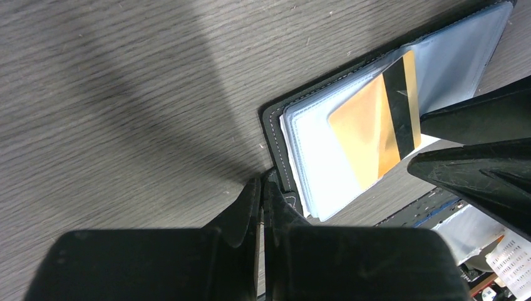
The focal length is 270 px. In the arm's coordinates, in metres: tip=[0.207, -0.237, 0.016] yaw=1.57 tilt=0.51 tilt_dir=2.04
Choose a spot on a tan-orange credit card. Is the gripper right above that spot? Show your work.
Tan-orange credit card: at (375, 122)
Spot straight below the gripper: (256, 180)
Gap right in the picture ≈ 0.069 m
Gap up in the picture ≈ 0.025 m
Picture right, in the arm's axes = (cos(yaw), sin(yaw)) = (cos(1.57), sin(1.57)) = (0.001, 1.000)
Picture up, in the arm's axes = (-sin(yaw), cos(yaw)) = (-1.000, 0.001)
Move = gap right × picture right + gap up × picture up = 0.069 × (0.001, 1.000) + 0.025 × (-1.000, 0.001) = (-0.025, 0.069) m
Target = tip + move = (0.207, -0.237) + (-0.025, 0.069) = (0.182, -0.168) m
Distance to move = √((-0.025)² + 0.069²) = 0.073 m
Lined up (within 0.02 m)? 0.073 ≥ 0.02, so no
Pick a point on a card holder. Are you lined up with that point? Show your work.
Card holder: at (450, 63)
Spot straight below the gripper: (256, 180)
Gap right in the picture ≈ 0.120 m
Gap up in the picture ≈ 0.052 m
Picture right, in the arm's axes = (cos(yaw), sin(yaw)) = (cos(1.57), sin(1.57)) = (0.001, 1.000)
Picture up, in the arm's axes = (-sin(yaw), cos(yaw)) = (-1.000, 0.001)
Move = gap right × picture right + gap up × picture up = 0.120 × (0.001, 1.000) + 0.052 × (-1.000, 0.001) = (-0.052, 0.120) m
Target = tip + move = (0.207, -0.237) + (-0.052, 0.120) = (0.155, -0.117) m
Distance to move = √((-0.052)² + 0.120²) = 0.131 m
Lined up (within 0.02 m)? 0.131 ≥ 0.02, so no
